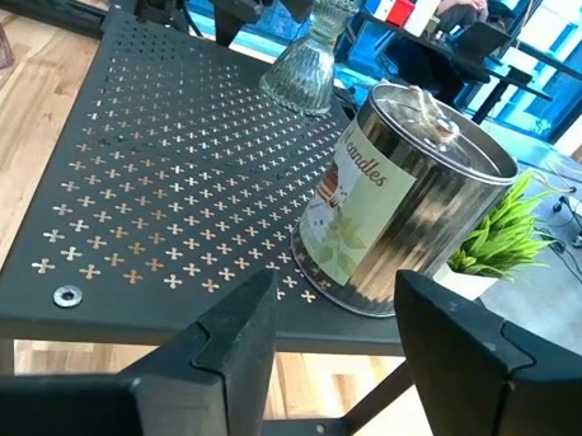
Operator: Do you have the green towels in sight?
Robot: nope
